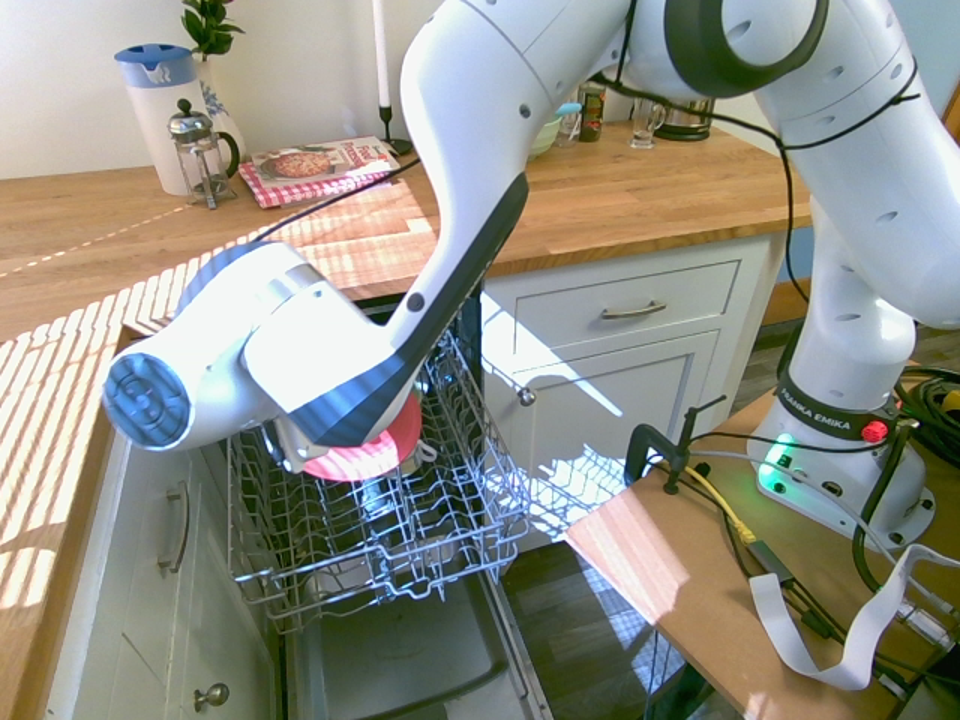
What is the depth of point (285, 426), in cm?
57.2
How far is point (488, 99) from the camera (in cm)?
36.6
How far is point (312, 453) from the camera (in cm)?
60.0
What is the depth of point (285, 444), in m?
0.573
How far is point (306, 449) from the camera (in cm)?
58.7
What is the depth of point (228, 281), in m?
0.417
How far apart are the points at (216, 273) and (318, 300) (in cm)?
7.4
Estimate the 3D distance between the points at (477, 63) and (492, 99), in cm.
2.2
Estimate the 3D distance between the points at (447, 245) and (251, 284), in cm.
14.5
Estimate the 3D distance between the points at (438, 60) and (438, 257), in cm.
12.3
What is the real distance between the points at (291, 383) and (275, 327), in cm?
4.1
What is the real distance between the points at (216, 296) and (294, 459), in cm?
22.3
